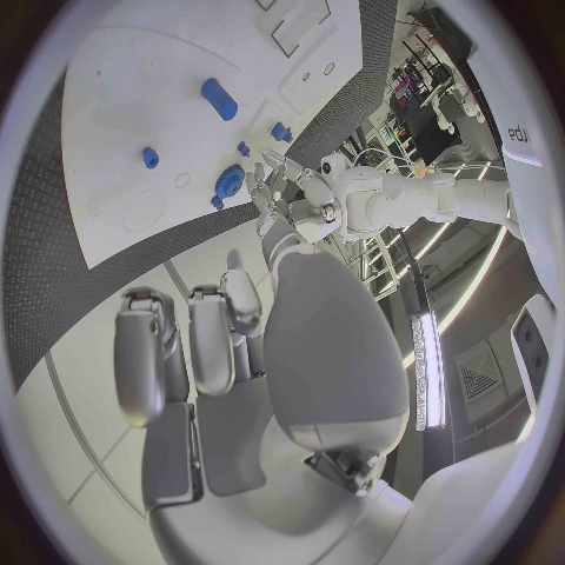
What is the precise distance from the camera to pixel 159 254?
0.28m

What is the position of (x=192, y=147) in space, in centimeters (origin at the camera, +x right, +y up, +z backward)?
(-10.5, 13.3, -15.2)

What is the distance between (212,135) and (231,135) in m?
0.03

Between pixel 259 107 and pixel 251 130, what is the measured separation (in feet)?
0.11

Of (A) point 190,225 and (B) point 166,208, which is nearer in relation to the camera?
(B) point 166,208

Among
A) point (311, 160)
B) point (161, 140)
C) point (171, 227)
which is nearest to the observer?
point (161, 140)

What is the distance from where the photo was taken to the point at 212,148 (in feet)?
0.59

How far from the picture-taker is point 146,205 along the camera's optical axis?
0.16 metres

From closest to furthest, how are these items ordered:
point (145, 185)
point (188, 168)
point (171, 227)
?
point (145, 185) → point (188, 168) → point (171, 227)

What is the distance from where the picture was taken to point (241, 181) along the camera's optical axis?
0.903 feet

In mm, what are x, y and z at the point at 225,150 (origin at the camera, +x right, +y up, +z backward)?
(-78, 159, -199)

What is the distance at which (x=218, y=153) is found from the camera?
7.69 inches

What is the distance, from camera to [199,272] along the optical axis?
3.774 feet

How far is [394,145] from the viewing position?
230.0cm

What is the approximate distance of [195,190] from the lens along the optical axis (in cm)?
22.4

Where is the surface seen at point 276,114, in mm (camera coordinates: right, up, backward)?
(-2, 210, -196)

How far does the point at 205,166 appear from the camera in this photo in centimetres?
19.8

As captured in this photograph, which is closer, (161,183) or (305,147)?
(161,183)

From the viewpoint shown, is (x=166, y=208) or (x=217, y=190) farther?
(x=217, y=190)

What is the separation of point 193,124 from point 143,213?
0.12 m

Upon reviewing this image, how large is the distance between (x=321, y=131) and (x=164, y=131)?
40.4cm

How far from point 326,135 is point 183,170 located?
43.1cm

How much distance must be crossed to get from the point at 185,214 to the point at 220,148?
0.12m
